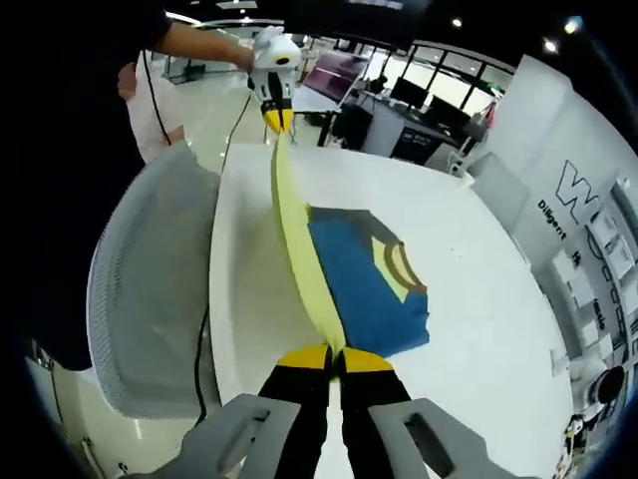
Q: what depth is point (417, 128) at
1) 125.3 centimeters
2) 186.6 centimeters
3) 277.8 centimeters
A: 2
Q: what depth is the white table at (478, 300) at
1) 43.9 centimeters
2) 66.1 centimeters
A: 1
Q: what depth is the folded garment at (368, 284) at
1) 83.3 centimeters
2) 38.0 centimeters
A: 2
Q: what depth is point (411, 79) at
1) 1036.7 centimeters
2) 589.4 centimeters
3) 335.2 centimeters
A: 3
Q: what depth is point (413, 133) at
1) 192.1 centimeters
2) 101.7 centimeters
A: 1
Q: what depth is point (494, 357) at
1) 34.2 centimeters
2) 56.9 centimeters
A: 1
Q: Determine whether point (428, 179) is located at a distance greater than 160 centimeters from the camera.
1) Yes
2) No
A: 2
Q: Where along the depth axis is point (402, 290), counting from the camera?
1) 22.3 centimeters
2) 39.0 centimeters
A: 2
